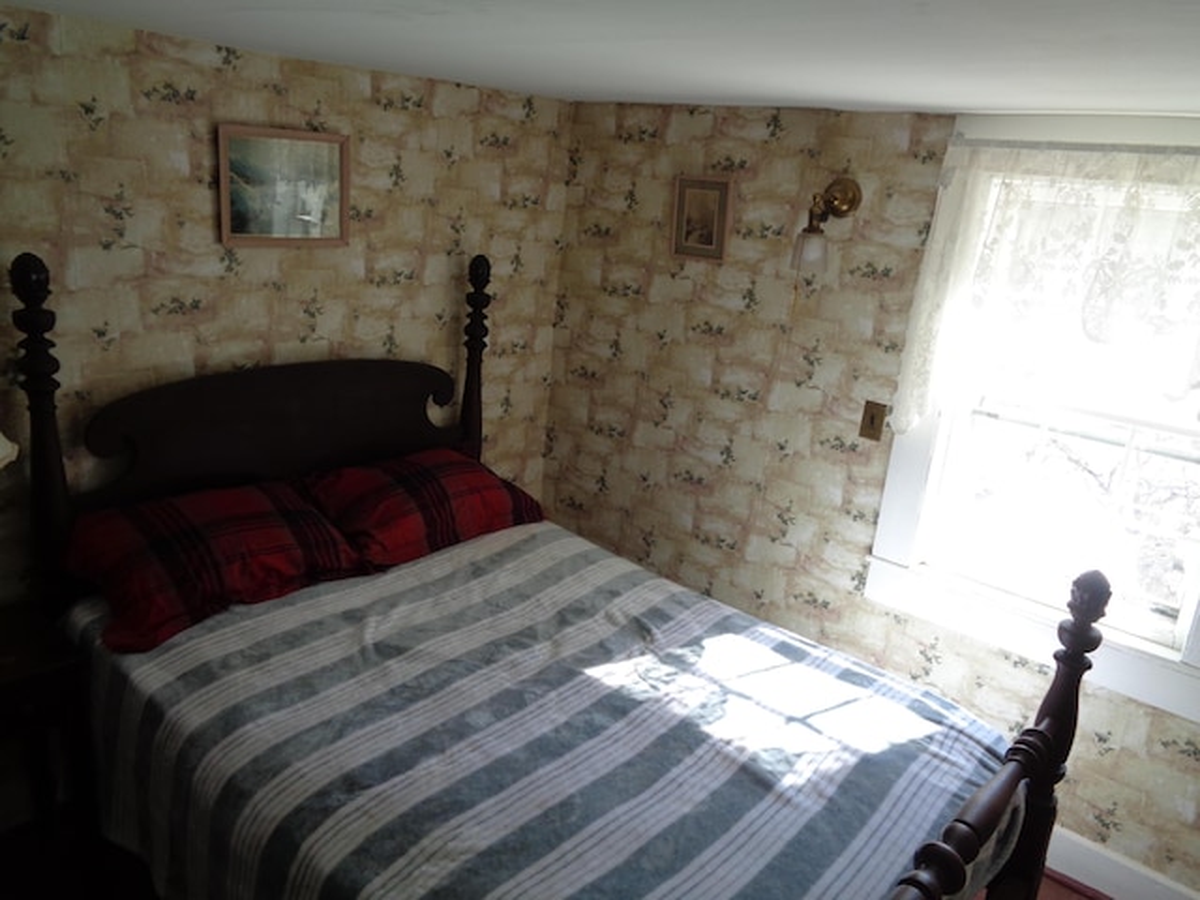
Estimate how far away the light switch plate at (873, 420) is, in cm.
294.1
